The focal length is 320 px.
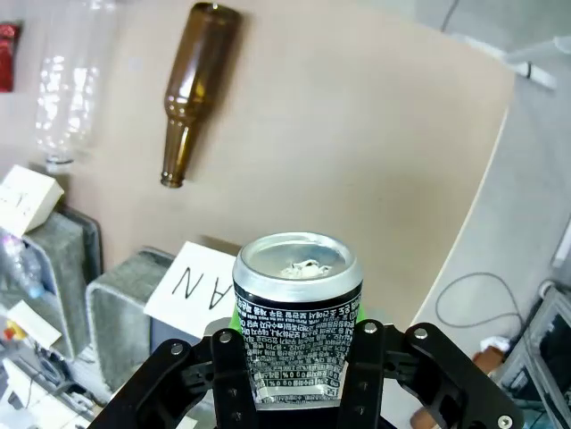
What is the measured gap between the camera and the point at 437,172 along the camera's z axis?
256 mm

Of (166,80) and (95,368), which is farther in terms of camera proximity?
(95,368)

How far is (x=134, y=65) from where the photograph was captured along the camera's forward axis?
0.27m

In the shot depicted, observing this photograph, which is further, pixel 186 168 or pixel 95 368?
pixel 95 368

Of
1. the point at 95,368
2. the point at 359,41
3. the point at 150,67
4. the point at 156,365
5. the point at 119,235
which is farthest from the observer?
the point at 95,368

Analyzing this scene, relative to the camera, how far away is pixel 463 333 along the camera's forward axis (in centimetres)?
98.7

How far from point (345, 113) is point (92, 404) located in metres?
0.62

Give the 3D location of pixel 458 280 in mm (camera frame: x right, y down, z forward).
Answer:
(550, 189, 927)

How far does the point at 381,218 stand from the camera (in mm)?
277

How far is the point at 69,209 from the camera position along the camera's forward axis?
0.33 m

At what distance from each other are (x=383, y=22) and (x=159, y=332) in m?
0.40

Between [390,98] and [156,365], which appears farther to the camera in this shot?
[390,98]

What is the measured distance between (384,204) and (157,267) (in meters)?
0.23

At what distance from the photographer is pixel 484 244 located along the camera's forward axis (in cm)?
87.7

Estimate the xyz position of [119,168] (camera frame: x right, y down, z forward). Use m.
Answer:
(-0.172, -0.054, 0.304)

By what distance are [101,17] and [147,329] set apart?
1.183 feet

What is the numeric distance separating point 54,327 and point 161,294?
0.23 meters

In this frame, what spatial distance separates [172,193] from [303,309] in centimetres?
23.8

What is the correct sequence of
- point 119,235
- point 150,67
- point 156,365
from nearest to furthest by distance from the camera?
1. point 156,365
2. point 150,67
3. point 119,235

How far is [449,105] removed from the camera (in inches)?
9.28

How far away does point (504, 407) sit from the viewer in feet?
0.21

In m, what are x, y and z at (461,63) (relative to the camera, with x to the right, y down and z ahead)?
(0.147, -0.131, 0.222)

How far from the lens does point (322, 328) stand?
0.10 meters
